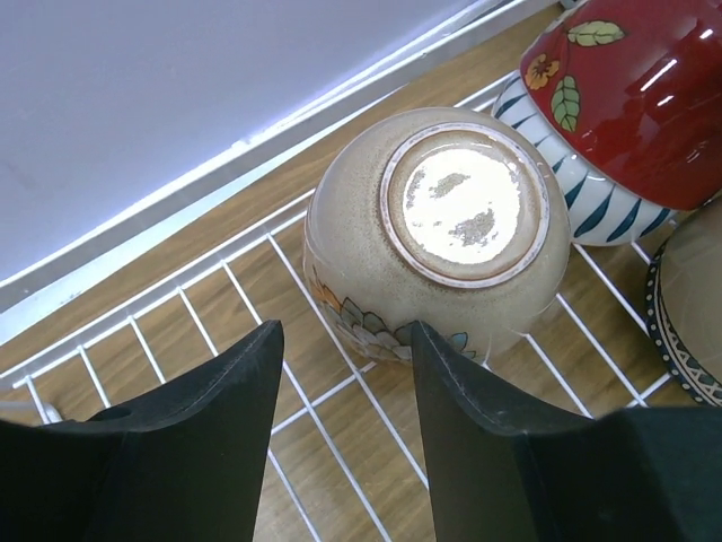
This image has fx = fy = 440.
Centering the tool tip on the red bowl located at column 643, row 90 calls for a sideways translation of 11.6cm right.
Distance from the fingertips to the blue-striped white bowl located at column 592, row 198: 12.8cm.
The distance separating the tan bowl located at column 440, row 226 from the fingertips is 4.7cm.
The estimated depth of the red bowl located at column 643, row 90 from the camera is 17.1cm.
